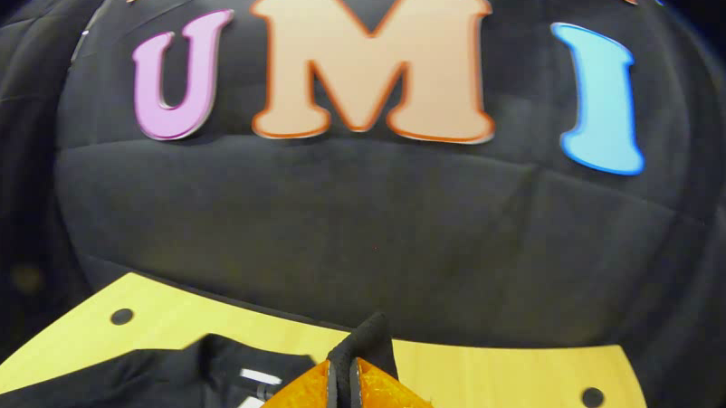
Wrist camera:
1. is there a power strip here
No
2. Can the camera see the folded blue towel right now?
No
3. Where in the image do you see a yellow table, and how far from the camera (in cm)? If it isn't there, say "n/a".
(515,404), 27 cm
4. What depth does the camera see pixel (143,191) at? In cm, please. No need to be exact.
44 cm
